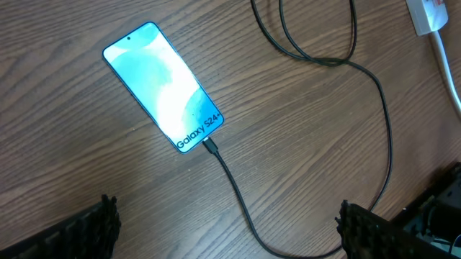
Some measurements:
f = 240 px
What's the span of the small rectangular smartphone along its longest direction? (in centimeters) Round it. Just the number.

16

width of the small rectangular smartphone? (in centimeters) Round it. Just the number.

8

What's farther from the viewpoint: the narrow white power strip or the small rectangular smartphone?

narrow white power strip

